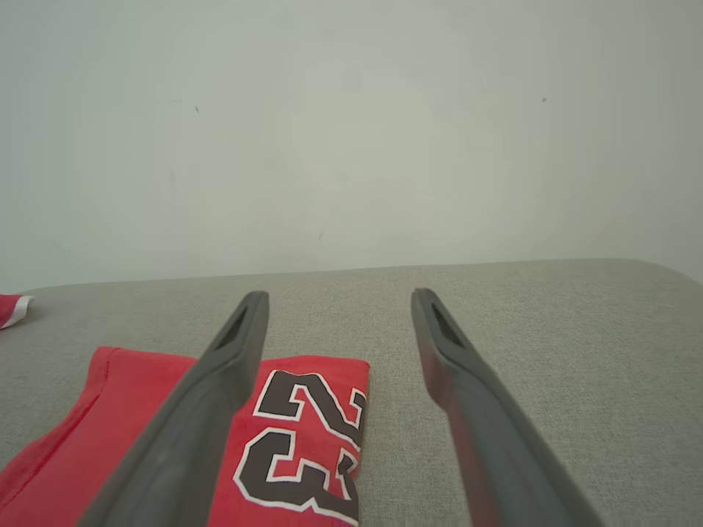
**Question:** Which object, point 622,107 or point 263,478, has more distance to the camera?
**Answer:** Point 622,107.

**Question:** depth check: point 197,448 vs point 312,175, which is farther
**Answer:** Point 312,175.

**Question:** How far off is point 285,344 from whoever took this picture? [millimeters] No need to be exact.
**Answer:** 339mm.

